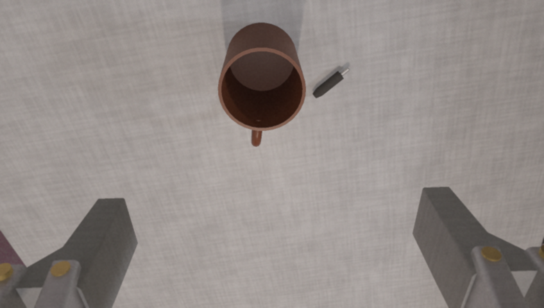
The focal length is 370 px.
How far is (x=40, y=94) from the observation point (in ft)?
1.41

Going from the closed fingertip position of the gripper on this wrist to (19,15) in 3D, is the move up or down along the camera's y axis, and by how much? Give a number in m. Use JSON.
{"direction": "up", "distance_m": 0.165}

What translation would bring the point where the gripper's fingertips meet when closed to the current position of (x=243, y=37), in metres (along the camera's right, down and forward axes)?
(-0.027, -0.134, 0.229)

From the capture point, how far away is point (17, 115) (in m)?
0.44

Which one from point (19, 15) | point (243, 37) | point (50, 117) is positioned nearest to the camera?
point (243, 37)

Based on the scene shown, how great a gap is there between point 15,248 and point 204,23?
44.3cm

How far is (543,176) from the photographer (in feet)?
1.67

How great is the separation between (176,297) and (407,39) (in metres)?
0.52

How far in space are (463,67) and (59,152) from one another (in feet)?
1.63

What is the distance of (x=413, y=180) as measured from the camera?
507mm

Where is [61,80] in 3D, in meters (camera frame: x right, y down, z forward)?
(-0.238, -0.082, 0.423)

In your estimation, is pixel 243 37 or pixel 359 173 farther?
pixel 359 173

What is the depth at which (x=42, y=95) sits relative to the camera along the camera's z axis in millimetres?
432

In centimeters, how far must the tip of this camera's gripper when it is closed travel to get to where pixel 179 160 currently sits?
37.2

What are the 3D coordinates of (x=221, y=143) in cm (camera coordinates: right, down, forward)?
(-6.3, -1.3, 47.0)

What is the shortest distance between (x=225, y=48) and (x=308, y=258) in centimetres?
34.2

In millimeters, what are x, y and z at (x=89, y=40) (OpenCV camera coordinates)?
(-195, -122, 401)

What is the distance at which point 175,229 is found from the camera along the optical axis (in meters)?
0.54

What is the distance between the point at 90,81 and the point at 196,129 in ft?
0.42

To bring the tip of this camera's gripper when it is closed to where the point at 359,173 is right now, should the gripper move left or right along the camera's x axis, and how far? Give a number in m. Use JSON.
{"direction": "right", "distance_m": 0.117}

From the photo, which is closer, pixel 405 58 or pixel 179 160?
pixel 405 58

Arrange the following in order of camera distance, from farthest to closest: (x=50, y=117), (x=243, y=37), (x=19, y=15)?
1. (x=50, y=117)
2. (x=19, y=15)
3. (x=243, y=37)

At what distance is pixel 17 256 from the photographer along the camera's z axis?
62.40 inches

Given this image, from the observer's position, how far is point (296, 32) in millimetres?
402

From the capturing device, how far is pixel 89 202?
512 mm

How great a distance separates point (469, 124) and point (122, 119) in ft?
1.39
